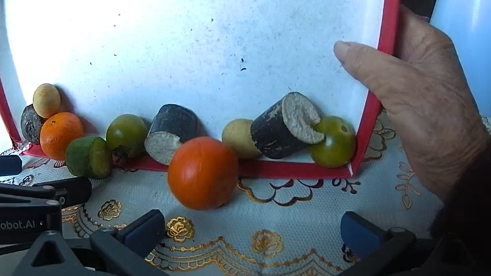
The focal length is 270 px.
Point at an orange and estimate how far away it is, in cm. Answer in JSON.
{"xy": [204, 167], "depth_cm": 14.2}
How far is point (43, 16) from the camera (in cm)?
15.0
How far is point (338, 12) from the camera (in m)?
0.14
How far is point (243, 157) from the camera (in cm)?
18.9
